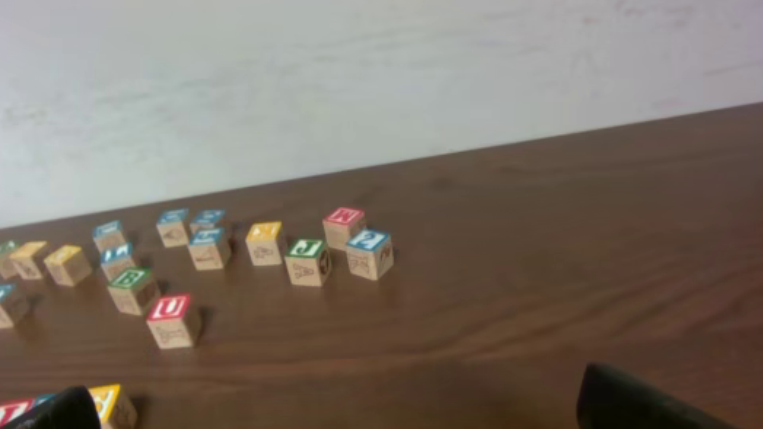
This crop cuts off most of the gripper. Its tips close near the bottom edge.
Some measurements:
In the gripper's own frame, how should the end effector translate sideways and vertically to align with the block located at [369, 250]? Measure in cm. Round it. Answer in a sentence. Aligning the claw with the block located at [369, 250] in the gripper's frame takes 3 cm right and 9 cm down.
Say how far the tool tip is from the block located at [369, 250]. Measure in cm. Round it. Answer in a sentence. Measured at the fingertips, my distance to the block located at [369, 250] is 30 cm.
